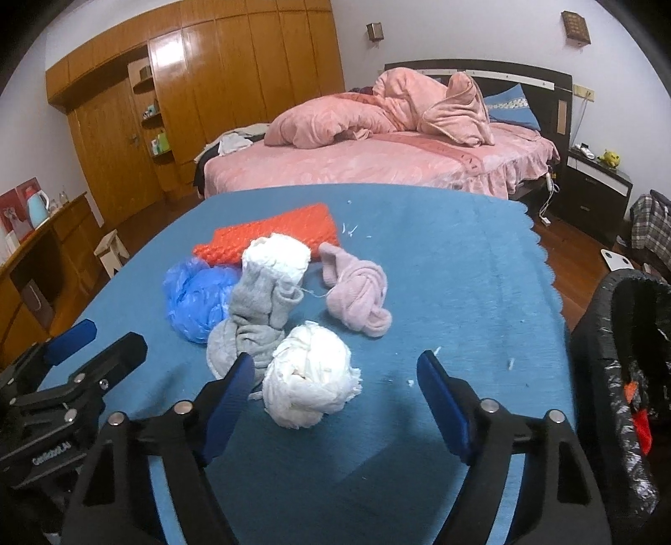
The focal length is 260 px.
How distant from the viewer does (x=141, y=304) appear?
24.2cm

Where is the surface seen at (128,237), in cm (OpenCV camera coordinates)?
(-214.5, -51.4, 200.6)

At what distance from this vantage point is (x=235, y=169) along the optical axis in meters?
0.82

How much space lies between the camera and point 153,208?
252.4 cm

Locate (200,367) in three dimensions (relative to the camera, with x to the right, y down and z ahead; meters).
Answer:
(-0.103, 0.061, 0.170)

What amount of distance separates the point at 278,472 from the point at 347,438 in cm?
4.3

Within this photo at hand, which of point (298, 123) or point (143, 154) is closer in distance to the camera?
point (298, 123)

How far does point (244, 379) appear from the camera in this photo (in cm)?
9.6

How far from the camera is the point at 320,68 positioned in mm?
2421

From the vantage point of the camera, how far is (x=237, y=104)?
2.22 m

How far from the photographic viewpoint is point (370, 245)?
257 millimetres

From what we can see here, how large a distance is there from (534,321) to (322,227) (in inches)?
8.41

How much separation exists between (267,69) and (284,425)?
11.077 ft

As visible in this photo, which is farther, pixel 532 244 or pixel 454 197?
pixel 454 197

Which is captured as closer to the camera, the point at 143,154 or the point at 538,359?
the point at 538,359

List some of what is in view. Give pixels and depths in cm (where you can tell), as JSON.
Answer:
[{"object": "white crumpled paper wad", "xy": [310, 377], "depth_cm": 12.6}, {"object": "grey knit sock", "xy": [256, 318], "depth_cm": 15.0}, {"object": "crinkled black bag", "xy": [621, 357]}, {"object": "pale pink sock", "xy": [357, 293], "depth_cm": 16.4}]

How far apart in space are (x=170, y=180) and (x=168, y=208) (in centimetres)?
41.6

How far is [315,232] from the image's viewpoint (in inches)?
9.76
